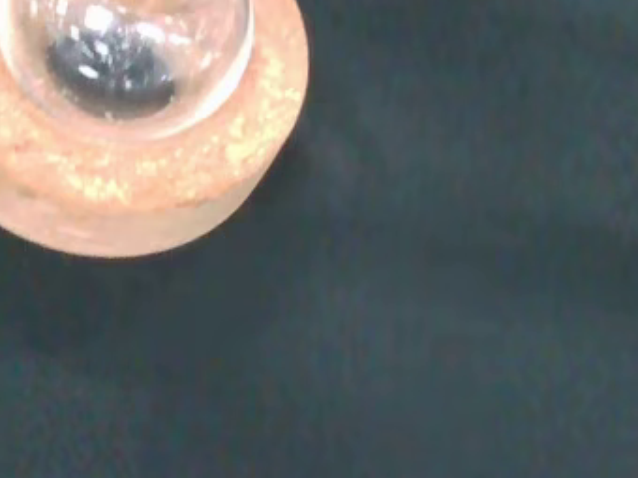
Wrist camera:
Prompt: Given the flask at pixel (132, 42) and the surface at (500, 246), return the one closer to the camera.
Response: the flask at pixel (132, 42)

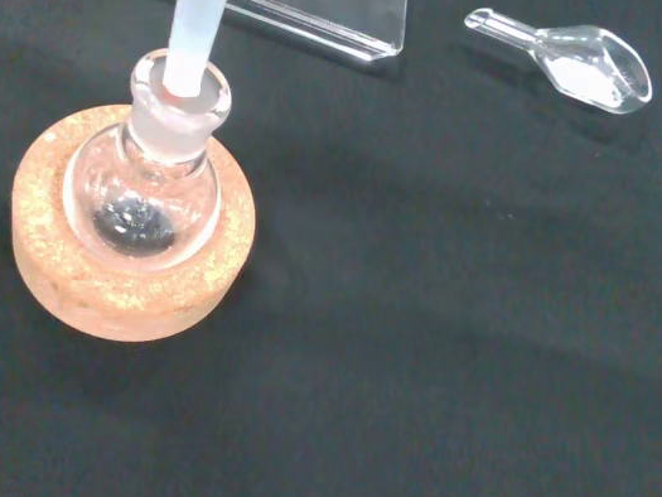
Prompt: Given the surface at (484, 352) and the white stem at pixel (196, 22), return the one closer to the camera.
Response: the white stem at pixel (196, 22)

